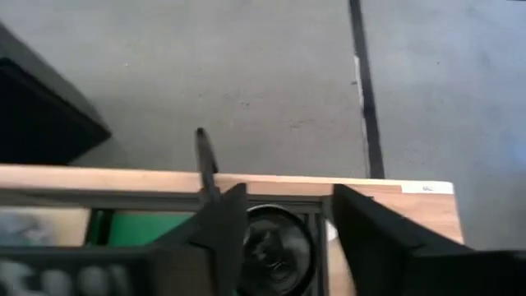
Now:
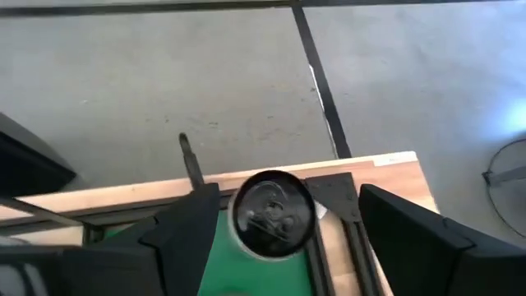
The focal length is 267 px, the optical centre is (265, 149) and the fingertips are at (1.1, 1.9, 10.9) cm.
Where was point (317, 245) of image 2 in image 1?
[321, 272]
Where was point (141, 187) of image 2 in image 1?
[152, 175]
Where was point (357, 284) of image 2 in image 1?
out of view
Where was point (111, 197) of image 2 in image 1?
[123, 182]
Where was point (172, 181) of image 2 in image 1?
[181, 173]
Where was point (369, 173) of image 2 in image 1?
[394, 199]
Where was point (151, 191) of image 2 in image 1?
[160, 182]
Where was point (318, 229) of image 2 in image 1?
[324, 254]
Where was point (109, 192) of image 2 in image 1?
[121, 177]
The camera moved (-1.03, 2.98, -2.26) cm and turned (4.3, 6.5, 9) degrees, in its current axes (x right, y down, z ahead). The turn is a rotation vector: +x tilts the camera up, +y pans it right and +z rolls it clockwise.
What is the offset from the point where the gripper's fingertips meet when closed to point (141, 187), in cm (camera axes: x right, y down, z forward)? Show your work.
Match in image 1: (152, 175)
Lens distortion: small
With the camera's turn undone = (152, 175) rotated by (-4.3, -6.5, -9) degrees = (120, 219)
Parallax in y = 219 - 187 = 32 px
Pixels from centre = 219 - 149 = 70 px
Depth = (focal length * move down - pixels from centre * move ahead) / parallax = (267 * 2.98 - 70 * (-2.26)) / 32 = (795.66 - (-158.2)) / 32 = 953.86 / 32 = 29.8 cm
Right of the camera = (x - centre x) * depth / focal length = (141 - 265) * 29.8 / 267 = -13.8 cm
Down from the camera = (y - centre y) * depth / focal length = (187 - 149) * 29.8 / 267 = 4.2 cm
From the fingertips = (right, down, depth) - fingertips = (-13.8, 4.2, 29.8) - (1.1, 1.9, 10.9) = (-14.9, 2.3, 18.9) cm
Would the fingertips close on that exact spot? no
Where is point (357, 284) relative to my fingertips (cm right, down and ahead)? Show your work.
Match in image 1: out of view, so can't triangulate
Estimated depth ~ 29.0 cm
Right of the camera = (x - centre x) * depth / focal length = (357 - 265) * 29.0 / 267 = 10.0 cm
Down from the camera = (y - centre y) * depth / focal length = (284 - 149) * 29.0 / 267 = 14.7 cm
From the fingertips = (right, down, depth) - fingertips = (10.0, 14.7, 29.0) - (1.1, 1.9, 10.9) = (8.9, 12.8, 18.1) cm
Would the fingertips close on that exact spot? no
